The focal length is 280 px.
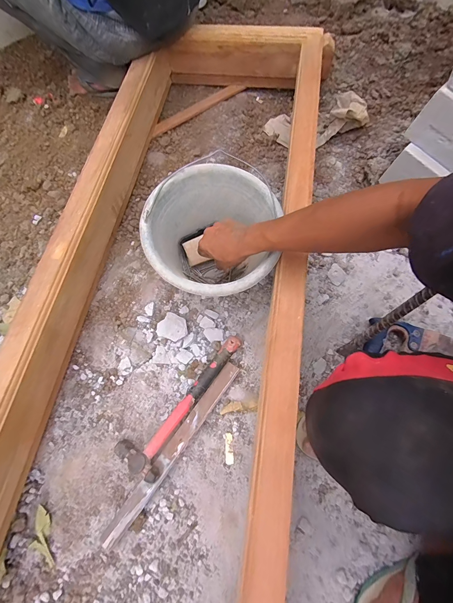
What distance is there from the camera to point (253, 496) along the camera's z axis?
0.39 m

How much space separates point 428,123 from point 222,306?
54.2 centimetres

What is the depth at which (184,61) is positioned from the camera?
82.8cm

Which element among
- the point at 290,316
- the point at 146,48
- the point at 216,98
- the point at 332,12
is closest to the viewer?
the point at 290,316

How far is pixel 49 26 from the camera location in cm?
69.2

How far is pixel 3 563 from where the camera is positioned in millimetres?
481

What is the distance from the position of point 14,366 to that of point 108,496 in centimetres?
28.9

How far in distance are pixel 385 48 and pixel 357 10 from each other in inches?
8.89

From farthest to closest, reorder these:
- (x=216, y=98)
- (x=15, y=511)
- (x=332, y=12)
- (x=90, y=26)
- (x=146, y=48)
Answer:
(x=332, y=12) → (x=216, y=98) → (x=146, y=48) → (x=90, y=26) → (x=15, y=511)

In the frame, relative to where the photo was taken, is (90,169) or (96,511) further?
(90,169)

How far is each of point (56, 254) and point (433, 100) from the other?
2.456 feet

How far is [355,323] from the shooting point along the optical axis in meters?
0.64

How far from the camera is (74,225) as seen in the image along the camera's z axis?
56.1 cm

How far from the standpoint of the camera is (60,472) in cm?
52.6

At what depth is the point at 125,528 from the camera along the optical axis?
48.9 cm

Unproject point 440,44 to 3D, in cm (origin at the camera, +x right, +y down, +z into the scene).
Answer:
(75.5, -91.1, 100.7)

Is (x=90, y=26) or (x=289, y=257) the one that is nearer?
(x=289, y=257)

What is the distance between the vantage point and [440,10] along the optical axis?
1046 mm

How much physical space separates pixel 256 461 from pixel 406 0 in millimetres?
1626

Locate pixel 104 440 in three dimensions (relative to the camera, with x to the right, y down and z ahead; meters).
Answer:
(-0.235, 0.268, 0.550)

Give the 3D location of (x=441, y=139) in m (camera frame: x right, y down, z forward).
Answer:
(0.416, -0.315, 0.552)

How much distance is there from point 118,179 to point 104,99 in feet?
1.39

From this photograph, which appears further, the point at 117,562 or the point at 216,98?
the point at 216,98
